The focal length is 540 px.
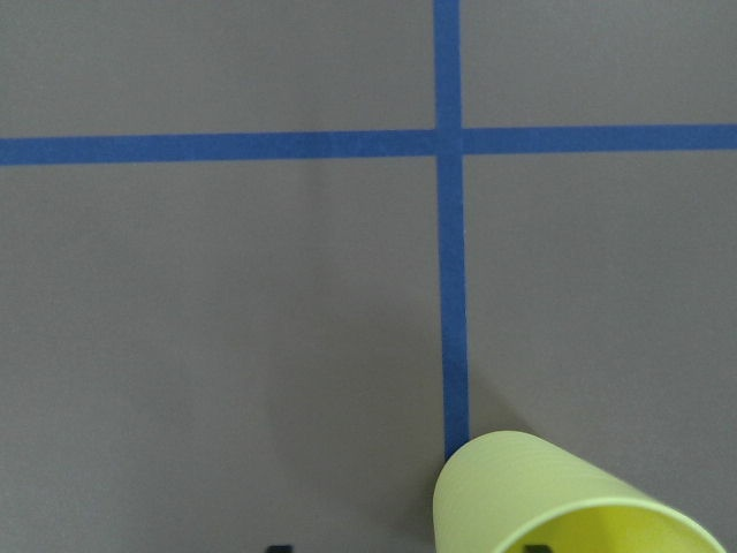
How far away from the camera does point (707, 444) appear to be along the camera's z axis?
215 millimetres

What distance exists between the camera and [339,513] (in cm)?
20.9

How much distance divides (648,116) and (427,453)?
0.515 feet

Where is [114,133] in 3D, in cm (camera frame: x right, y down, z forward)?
(-9.4, -5.4, 19.8)

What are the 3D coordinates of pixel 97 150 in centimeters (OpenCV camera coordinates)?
(-10.1, -4.8, 19.8)

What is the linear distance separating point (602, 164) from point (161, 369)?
0.187 m

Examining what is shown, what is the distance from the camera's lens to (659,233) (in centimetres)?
21.0

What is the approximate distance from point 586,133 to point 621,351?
87mm

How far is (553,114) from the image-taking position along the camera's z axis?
0.206m

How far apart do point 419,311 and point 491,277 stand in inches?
1.21

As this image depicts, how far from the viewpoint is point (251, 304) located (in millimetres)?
204

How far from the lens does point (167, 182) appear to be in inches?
7.88

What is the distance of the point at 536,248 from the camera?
208 mm

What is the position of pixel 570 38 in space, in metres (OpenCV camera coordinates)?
(0.077, -0.092, 0.205)

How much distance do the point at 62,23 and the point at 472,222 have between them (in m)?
0.169

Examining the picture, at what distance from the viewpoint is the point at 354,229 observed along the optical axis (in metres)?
0.204

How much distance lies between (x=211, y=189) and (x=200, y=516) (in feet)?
0.412

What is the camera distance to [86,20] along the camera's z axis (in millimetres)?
196
